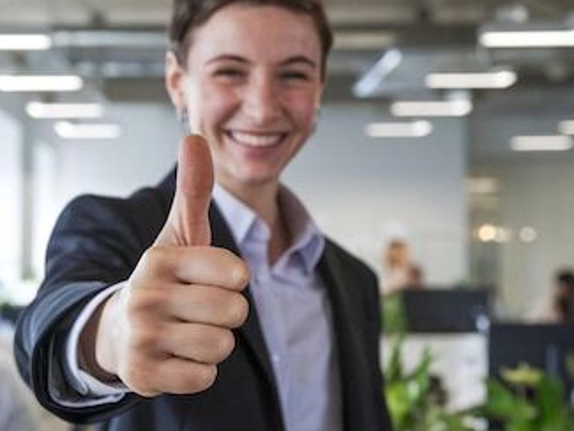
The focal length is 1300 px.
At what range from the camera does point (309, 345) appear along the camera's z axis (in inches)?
60.4

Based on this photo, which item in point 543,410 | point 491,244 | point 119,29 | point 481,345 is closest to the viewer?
point 543,410

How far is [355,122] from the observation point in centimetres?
1586

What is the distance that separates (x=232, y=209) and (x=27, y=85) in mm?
6736

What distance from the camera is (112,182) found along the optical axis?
48.1ft

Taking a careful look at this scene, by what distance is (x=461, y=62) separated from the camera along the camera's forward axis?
31.5 ft

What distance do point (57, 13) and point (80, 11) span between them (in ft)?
1.09

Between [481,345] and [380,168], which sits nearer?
[481,345]

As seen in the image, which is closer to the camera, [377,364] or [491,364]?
[377,364]

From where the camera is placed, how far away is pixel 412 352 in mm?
7384

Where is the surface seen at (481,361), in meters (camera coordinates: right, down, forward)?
(1.10, 0.83, 7.43)

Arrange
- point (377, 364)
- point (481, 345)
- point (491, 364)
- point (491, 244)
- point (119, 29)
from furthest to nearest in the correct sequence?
point (491, 244), point (119, 29), point (481, 345), point (491, 364), point (377, 364)

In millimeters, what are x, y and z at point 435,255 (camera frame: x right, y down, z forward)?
(1767, 475, 15603)

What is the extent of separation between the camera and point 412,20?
1257 centimetres

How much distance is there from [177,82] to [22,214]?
13345 mm

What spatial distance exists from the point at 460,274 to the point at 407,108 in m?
3.73

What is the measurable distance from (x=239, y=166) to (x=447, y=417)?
2014mm

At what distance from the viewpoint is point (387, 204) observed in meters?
15.6

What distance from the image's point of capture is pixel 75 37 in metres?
11.5

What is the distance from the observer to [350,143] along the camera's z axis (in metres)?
15.8

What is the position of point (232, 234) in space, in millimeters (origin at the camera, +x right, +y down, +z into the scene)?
(-63, 21, 1503)

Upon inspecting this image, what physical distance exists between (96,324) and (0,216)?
1350 cm

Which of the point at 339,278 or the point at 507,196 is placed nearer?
the point at 339,278
